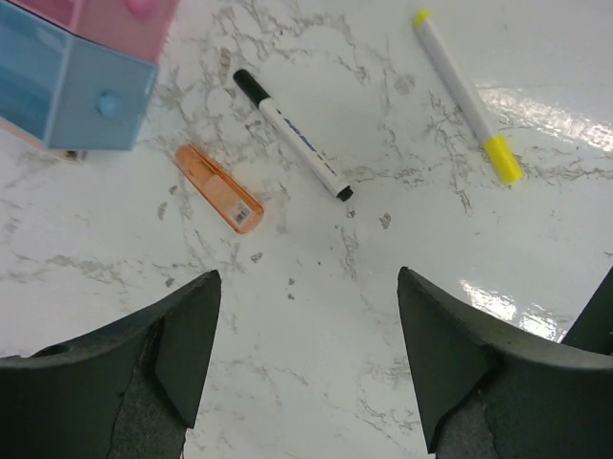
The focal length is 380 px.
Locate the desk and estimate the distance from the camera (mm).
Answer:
(316, 383), 297 mm

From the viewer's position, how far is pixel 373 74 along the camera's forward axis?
0.255 m

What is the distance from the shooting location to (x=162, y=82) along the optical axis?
0.976 ft

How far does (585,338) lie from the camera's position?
0.243m

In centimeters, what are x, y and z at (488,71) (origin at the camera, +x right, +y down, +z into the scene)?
(11.2, -10.2, 23.7)

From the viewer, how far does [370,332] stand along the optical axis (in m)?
0.280

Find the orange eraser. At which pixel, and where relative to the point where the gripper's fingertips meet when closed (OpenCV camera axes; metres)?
(218, 187), offset (-0.068, -0.051, 0.133)

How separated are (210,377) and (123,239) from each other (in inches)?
5.61

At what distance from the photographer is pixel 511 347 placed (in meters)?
0.073

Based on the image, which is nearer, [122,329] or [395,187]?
[122,329]

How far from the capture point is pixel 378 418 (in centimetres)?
28.8

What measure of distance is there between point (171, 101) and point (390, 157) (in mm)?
178

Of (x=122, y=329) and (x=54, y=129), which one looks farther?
(x=54, y=129)

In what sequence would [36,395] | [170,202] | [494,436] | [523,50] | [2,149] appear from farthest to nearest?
1. [2,149]
2. [170,202]
3. [523,50]
4. [494,436]
5. [36,395]

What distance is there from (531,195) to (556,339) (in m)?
0.098

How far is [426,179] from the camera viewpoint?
10.05 inches

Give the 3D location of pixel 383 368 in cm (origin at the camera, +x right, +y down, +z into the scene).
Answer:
(5.4, 10.4, 28.2)

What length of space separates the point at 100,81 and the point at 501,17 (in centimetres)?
26.5

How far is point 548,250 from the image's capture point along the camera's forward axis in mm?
242
